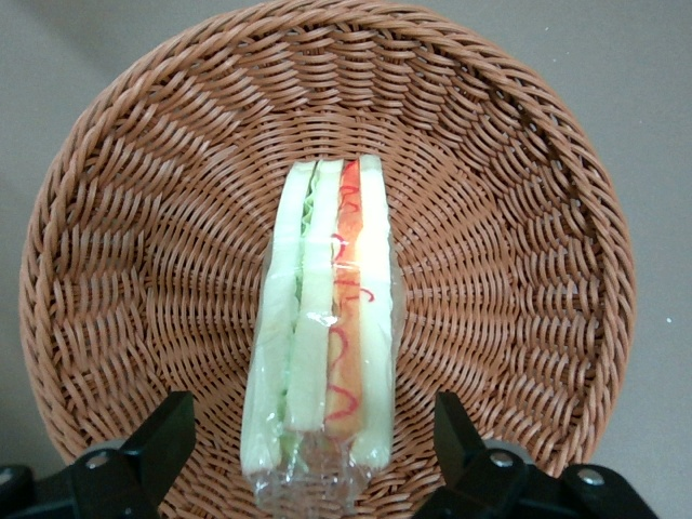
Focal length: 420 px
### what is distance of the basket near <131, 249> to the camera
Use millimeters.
around 233 millimeters

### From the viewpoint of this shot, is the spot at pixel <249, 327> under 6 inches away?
no

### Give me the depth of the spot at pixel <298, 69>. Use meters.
around 0.214 meters

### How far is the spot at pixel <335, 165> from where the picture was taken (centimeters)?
around 21.2 centimeters

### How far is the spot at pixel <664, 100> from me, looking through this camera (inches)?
around 10.0 inches

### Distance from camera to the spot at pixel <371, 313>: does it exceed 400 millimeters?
no

